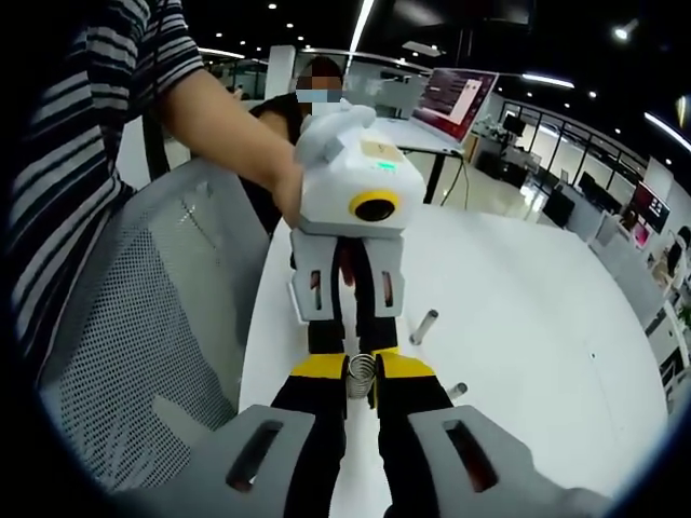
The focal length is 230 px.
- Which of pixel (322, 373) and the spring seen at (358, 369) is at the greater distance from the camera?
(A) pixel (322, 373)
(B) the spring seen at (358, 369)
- B
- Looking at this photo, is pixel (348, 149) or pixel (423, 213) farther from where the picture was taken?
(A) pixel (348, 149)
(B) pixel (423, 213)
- B
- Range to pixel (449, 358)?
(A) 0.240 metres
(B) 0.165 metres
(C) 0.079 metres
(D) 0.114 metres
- A
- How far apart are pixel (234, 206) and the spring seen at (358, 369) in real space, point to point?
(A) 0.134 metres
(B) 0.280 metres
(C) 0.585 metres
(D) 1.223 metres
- B
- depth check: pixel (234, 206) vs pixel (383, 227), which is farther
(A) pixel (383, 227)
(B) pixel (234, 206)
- B
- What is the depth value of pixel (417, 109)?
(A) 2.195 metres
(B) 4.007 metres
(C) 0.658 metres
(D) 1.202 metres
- C
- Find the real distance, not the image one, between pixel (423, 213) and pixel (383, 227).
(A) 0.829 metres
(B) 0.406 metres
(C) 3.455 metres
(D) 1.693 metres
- B
